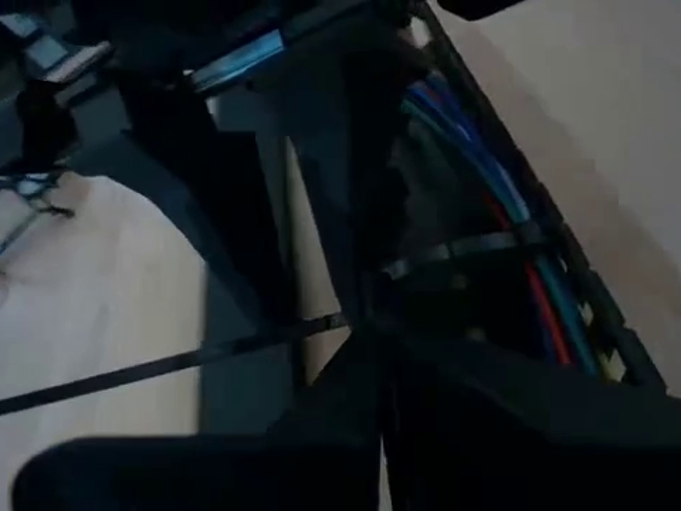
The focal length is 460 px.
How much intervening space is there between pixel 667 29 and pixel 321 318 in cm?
19.7

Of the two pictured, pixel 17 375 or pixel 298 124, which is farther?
pixel 17 375

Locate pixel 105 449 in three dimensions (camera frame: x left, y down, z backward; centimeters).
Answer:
(1.8, 1.5, -3.5)

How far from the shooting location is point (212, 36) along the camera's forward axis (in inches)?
5.12

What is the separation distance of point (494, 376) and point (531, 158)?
0.513 ft

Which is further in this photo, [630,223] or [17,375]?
[17,375]

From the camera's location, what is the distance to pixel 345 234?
0.488 ft

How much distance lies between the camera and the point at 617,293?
0.494 feet

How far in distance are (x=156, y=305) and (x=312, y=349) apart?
120mm

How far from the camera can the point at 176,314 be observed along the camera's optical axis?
0.26m

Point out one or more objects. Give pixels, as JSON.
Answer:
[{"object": "cables", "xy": [538, 284]}]

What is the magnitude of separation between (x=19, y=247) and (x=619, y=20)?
1.569ft

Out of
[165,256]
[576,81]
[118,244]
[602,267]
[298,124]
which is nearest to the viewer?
[298,124]

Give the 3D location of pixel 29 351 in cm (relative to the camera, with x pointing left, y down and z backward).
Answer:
(21.4, 6.6, -31.7)

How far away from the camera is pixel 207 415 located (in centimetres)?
20.5

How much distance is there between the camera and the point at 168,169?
15.1 centimetres

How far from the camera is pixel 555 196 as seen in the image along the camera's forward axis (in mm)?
180

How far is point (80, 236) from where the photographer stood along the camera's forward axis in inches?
14.44
